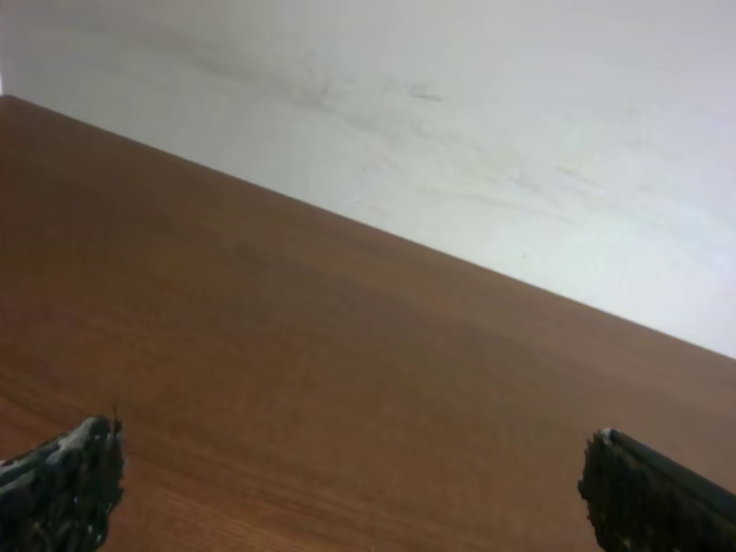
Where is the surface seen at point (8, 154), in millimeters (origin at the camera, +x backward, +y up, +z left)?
(-507, 126, 373)

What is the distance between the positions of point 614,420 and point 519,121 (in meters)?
0.322

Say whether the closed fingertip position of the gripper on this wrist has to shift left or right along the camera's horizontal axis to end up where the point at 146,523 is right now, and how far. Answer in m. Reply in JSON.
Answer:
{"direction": "left", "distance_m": 0.107}

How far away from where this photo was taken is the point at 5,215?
16.52 inches

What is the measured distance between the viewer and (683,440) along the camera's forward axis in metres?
0.442

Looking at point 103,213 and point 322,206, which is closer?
point 103,213

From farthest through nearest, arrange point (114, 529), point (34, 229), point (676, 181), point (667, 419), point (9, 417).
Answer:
point (676, 181) > point (667, 419) > point (34, 229) > point (9, 417) > point (114, 529)

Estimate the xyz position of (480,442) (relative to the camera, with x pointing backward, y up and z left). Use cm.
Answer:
(-36.3, -12.2, -8.2)

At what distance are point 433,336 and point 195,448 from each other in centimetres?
24.3

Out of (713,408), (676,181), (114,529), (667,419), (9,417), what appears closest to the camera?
(114,529)

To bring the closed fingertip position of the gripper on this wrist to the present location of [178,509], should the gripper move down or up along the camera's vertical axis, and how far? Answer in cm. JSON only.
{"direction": "down", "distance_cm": 8.6}

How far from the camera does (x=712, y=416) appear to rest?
0.493 metres

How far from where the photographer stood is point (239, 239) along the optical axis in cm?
50.4

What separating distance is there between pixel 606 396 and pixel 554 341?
0.258 feet

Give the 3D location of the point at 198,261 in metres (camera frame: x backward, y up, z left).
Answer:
(-0.450, 0.013, 0.154)

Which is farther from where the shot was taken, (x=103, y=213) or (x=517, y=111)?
(x=517, y=111)

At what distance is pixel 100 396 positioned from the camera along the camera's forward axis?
0.971 ft

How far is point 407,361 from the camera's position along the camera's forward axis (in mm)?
419

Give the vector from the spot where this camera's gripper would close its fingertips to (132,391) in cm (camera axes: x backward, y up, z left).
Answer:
(-21.1, -3.8, 14.4)

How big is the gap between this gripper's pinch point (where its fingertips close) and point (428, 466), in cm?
25.4

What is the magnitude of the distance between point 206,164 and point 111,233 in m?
0.217

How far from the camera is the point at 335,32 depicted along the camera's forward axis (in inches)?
21.24

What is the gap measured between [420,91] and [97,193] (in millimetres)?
358

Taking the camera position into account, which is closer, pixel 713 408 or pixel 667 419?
pixel 667 419

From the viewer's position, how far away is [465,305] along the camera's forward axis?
533 millimetres

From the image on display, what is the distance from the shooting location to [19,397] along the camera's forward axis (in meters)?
0.278

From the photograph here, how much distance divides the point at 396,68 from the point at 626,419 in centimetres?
42.1
